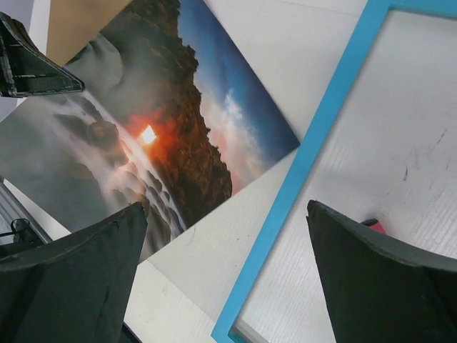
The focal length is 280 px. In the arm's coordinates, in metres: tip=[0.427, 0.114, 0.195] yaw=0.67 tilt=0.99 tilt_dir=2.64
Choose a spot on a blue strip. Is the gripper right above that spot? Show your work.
Blue strip: pixel (370, 21)
Going straight down, the gripper lands at: (314, 190)
Error right in the picture ≈ 0.057 m
Error up in the picture ≈ 0.161 m
Picture right, in the arm's axes = (cos(yaw), sin(yaw)) = (cos(0.67), sin(0.67)) = (0.784, 0.621)
Picture up, in the arm's axes = (-sin(yaw), cos(yaw)) = (-0.621, 0.784)
Move = error right × picture right + error up × picture up = 0.057 × (0.784, 0.621) + 0.161 × (-0.621, 0.784) = (-0.055, 0.162) m
Target = tip + move = (0.427, 0.114) + (-0.055, 0.162) = (0.372, 0.276) m
Length of the move = √((-0.055)² + 0.162²) = 0.171 m
Lined up (within 0.02 m)? 0.171 ≥ 0.02, so no
